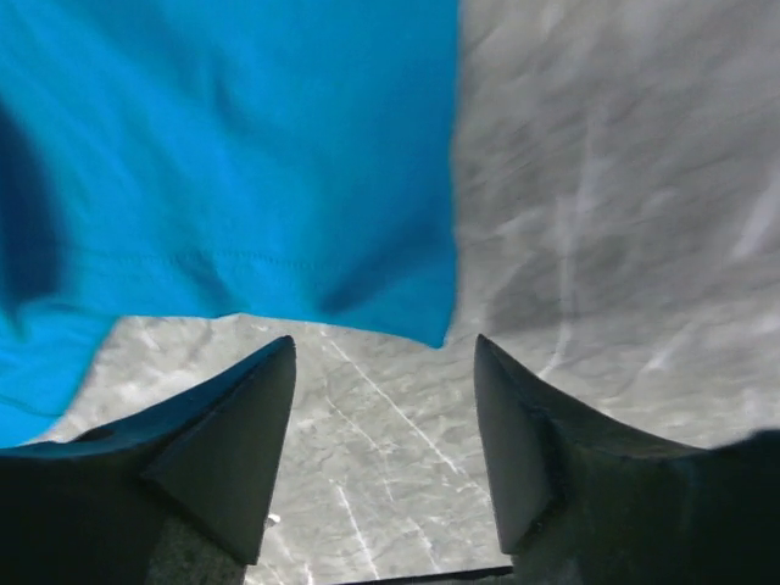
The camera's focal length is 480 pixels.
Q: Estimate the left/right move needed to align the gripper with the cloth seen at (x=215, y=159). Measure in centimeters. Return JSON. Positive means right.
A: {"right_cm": -4.7}
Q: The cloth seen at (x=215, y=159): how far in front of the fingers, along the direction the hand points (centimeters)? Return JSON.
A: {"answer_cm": 3.2}
